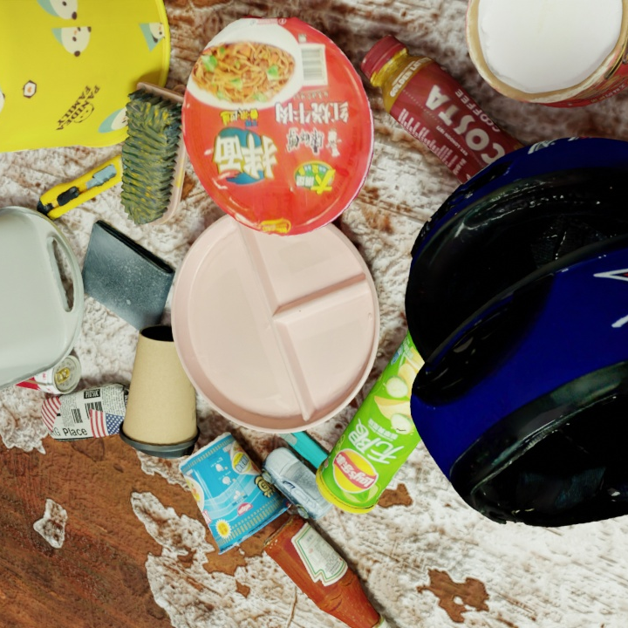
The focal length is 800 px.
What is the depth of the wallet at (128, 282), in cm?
92.5
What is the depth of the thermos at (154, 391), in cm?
91.2
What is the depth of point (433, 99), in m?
0.638
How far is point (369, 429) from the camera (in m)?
0.743
